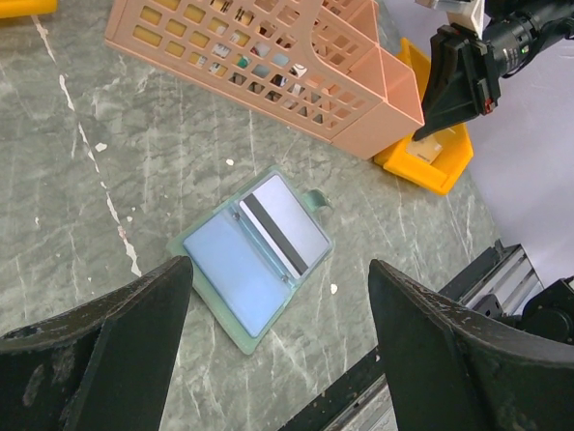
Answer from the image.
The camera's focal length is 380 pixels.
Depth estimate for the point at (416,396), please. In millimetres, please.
around 103 mm
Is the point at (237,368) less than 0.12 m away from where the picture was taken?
no
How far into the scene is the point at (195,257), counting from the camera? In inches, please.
around 11.1 in
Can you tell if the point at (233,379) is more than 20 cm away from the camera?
yes
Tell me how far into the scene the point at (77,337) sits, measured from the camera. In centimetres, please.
around 7.2 cm
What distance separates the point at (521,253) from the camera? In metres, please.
around 0.674 m
